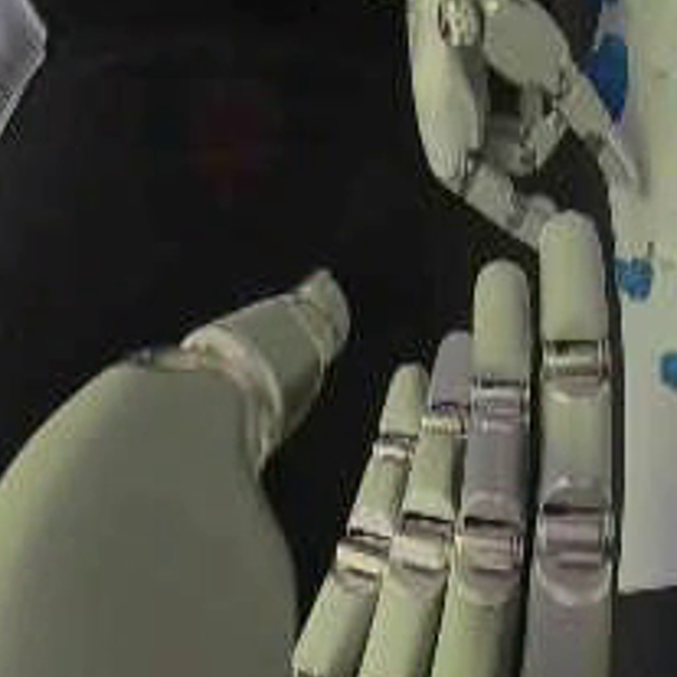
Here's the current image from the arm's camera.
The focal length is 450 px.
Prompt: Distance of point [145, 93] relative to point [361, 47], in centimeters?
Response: 61.9 cm

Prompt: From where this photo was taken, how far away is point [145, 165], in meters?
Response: 1.036 m

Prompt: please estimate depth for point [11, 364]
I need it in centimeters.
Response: 91.1 cm

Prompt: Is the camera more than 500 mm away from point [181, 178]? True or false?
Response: true

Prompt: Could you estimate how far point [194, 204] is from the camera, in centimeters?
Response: 94.7 cm

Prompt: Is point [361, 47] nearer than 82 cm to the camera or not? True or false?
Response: false

